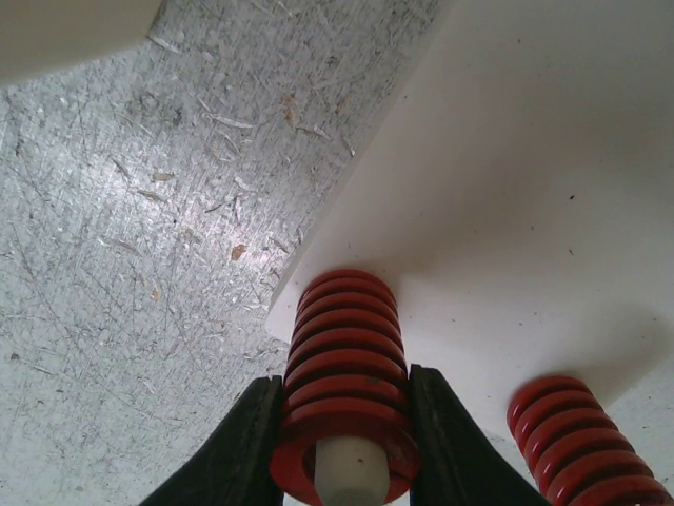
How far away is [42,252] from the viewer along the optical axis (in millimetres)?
131

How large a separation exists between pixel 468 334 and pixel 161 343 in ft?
0.348

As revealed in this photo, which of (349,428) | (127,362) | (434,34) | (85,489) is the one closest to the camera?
(349,428)

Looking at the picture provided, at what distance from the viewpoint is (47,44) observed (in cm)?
6.4

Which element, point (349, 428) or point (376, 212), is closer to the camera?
point (349, 428)

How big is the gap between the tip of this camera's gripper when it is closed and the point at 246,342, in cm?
6.0

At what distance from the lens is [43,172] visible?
0.120 m

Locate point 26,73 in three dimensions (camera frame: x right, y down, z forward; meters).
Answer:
(-0.047, -0.027, 0.062)

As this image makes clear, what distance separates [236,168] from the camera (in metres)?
0.120

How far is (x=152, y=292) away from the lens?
13.8cm

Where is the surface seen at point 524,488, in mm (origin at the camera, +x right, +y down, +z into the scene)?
(24, 29, 50)

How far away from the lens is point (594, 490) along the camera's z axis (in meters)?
0.097

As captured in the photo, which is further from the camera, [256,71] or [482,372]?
[482,372]

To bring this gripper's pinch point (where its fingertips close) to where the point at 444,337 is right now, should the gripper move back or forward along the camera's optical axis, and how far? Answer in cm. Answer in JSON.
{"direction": "forward", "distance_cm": 3.4}

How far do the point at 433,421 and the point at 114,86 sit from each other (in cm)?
11.3

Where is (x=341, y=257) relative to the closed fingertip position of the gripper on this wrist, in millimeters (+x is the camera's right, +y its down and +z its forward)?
(1, -31, 25)

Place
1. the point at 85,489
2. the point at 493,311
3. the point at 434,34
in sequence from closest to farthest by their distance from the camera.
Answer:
1. the point at 434,34
2. the point at 493,311
3. the point at 85,489

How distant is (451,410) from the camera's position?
0.227ft

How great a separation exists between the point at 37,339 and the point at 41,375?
0.057ft

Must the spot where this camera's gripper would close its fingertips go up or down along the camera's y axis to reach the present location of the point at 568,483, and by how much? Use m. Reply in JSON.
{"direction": "down", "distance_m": 0.026}

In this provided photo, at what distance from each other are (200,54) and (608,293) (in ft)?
0.447

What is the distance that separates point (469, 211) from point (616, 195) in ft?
0.135

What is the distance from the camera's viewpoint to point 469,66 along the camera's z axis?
0.103m

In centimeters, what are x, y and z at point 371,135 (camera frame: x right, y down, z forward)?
(1.0, -3.2, 11.1)

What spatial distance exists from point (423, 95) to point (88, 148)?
0.095 metres

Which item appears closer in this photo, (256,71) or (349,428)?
(349,428)

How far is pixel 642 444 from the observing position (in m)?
0.170
